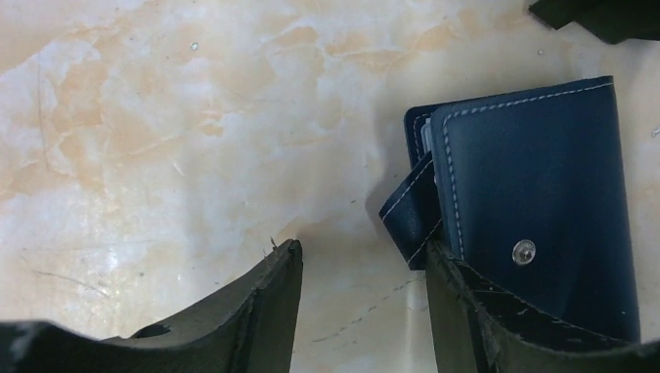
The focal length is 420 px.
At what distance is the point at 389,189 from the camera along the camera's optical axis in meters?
0.155

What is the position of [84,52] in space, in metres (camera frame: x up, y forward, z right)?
(0.045, 0.149, -0.082)

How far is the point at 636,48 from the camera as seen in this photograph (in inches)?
6.31

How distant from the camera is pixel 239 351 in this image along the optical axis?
74 mm

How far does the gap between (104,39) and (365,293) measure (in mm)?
126

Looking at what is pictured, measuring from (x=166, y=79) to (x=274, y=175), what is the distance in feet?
0.161

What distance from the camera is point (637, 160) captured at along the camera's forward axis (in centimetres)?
16.1

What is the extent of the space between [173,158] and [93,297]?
0.181ft

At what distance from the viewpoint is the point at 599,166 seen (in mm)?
135

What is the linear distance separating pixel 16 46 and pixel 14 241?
0.065 m

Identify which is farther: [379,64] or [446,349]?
[379,64]

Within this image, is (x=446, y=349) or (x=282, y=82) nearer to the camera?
(x=446, y=349)

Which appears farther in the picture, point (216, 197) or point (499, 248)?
point (216, 197)

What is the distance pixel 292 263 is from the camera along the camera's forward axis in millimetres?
125

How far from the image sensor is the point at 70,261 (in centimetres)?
14.9

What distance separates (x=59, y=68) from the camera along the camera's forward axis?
14.8 centimetres

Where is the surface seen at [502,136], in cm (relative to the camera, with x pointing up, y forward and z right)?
(1.6, 12.7, 5.3)

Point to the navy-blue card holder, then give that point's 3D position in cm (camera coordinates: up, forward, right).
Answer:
(538, 178), at (0.3, 13.0, 6.7)
